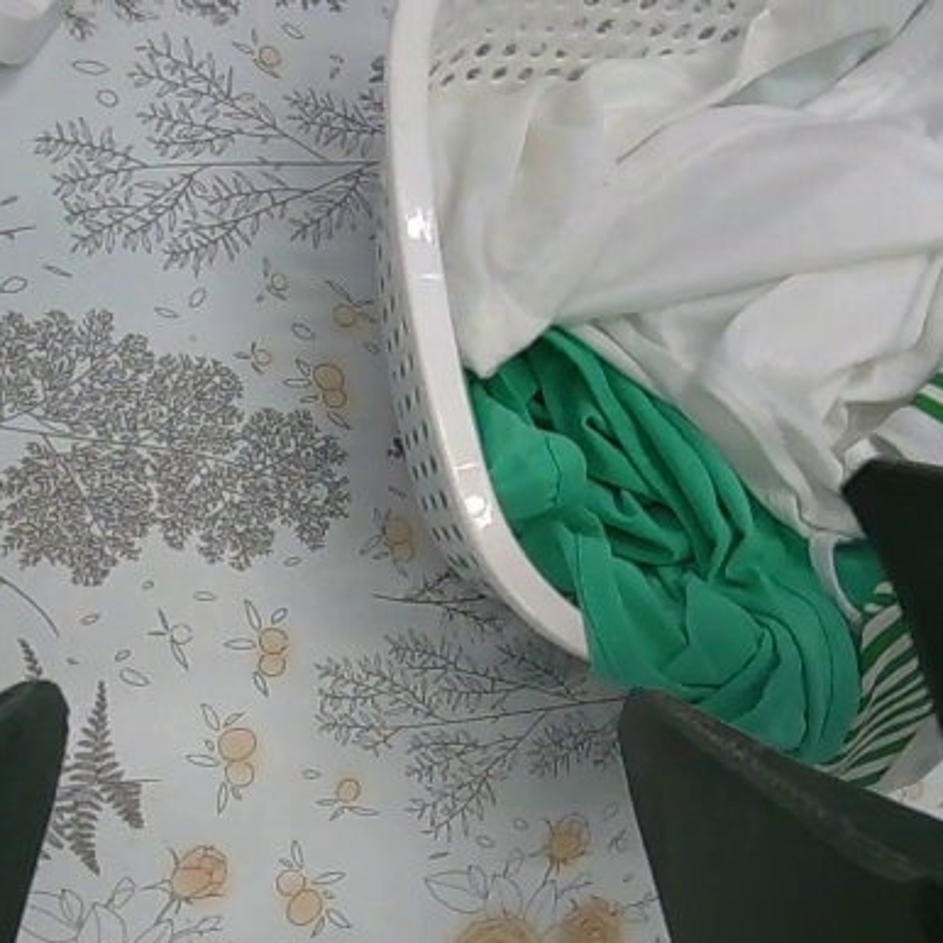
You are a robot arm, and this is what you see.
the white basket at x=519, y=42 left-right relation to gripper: Right.
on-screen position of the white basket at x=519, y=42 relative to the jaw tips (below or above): Above.
